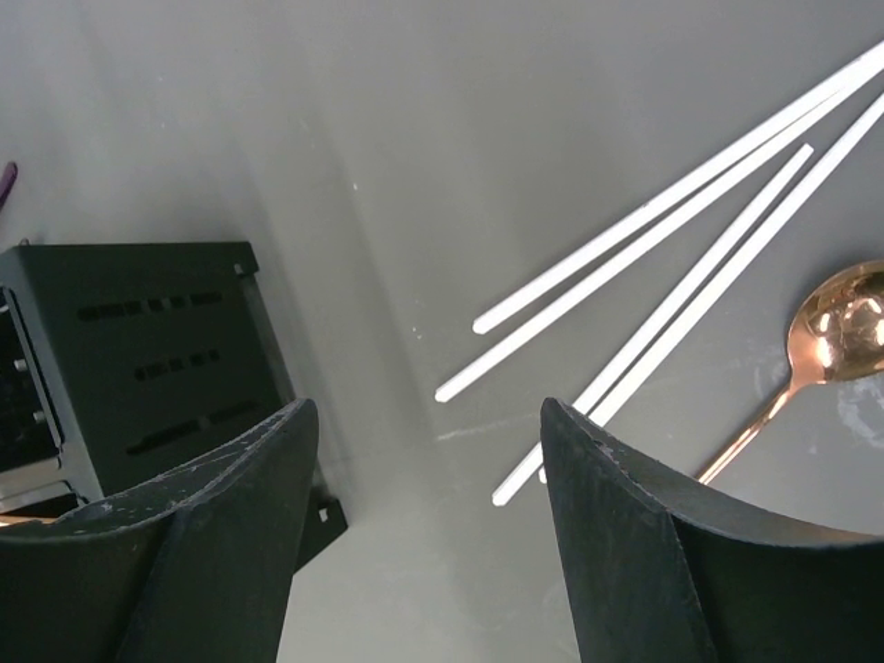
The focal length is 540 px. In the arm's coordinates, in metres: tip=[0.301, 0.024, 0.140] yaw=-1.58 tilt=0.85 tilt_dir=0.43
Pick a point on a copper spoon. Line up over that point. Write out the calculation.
Copper spoon: at (843, 325)
Where the gripper would land: (546, 348)
Gap right in the picture ≈ 0.114 m
Gap up in the picture ≈ 0.019 m
Picture right, in the arm's axes = (cos(yaw), sin(yaw)) = (cos(-1.58), sin(-1.58)) = (-0.009, -1.000)
Picture up, in the arm's axes = (-sin(yaw), cos(yaw)) = (1.000, -0.009)
Move = gap right * picture right + gap up * picture up = 0.114 * (-0.009, -1.000) + 0.019 * (1.000, -0.009) = (0.018, -0.114) m
Goal = tip + move = (0.301, 0.024) + (0.018, -0.114) = (0.319, -0.090) m
Distance to move = sqrt(0.018^2 + (-0.114)^2) = 0.115 m
Lined up before moving (within 0.02 m)? 0.115 >= 0.02, so no
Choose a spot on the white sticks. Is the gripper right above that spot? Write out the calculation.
White sticks: at (663, 207)
Where the gripper would land: (546, 348)
Gap right in the picture ≈ 0.050 m
Gap up in the picture ≈ 0.065 m
Picture right, in the arm's axes = (cos(yaw), sin(yaw)) = (cos(-1.58), sin(-1.58)) = (-0.009, -1.000)
Picture up, in the arm's axes = (-sin(yaw), cos(yaw)) = (1.000, -0.009)
Move = gap right * picture right + gap up * picture up = 0.050 * (-0.009, -1.000) + 0.065 * (1.000, -0.009) = (0.065, -0.051) m
Goal = tip + move = (0.301, 0.024) + (0.065, -0.051) = (0.366, -0.027) m
Distance to move = sqrt(0.065^2 + (-0.051)^2) = 0.083 m
Lined up (within 0.02 m)? 0.083 >= 0.02, so no
